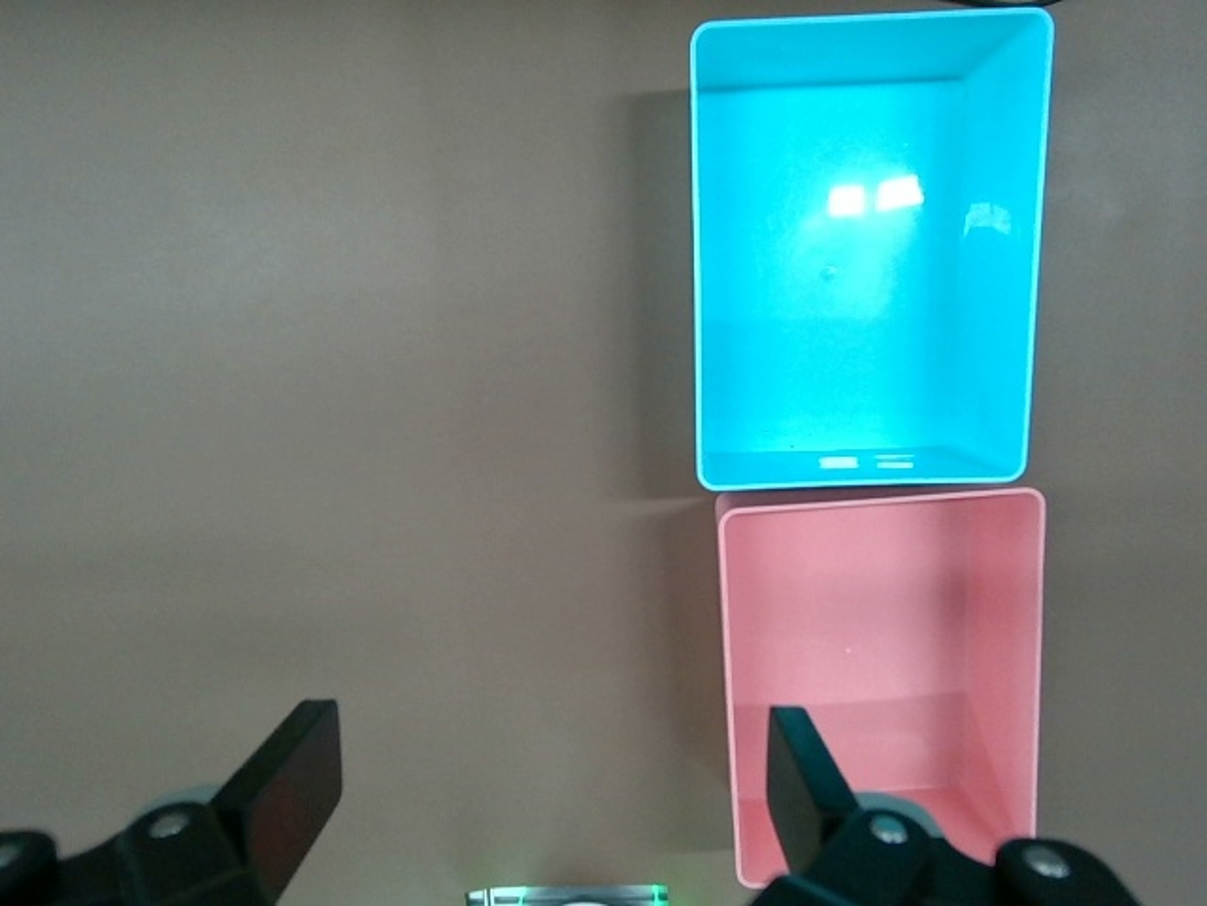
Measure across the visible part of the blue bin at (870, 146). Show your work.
Actual size ≈ 24.8 cm
Edges: (697, 252), (1038, 246)
Apparent size = √((1038 - 697)² + (252 - 246)²) = 341 px
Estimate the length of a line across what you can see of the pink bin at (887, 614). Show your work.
Actual size ≈ 24.8 cm
Edges: (726, 691), (1037, 683)
Apparent size = √((1037 - 726)² + (691 - 683)²) = 311 px
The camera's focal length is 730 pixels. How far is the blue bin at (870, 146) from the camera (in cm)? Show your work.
Distance from the camera = focal length · actual size / apparent size = 730 · 24.8 / 341 = 53.1 cm
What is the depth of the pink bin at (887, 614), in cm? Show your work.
Distance from the camera = focal length · actual size / apparent size = 730 · 24.8 / 311 = 58.2 cm
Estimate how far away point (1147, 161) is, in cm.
58.2
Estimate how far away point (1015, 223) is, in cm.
52.3
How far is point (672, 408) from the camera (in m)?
0.622
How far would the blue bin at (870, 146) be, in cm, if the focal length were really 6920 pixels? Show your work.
Distance from the camera = focal length · actual size / apparent size = 6920 · 24.8 / 341 = 503.3 cm
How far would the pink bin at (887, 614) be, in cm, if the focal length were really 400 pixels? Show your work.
Distance from the camera = focal length · actual size / apparent size = 400 · 24.8 / 311 = 31.9 cm
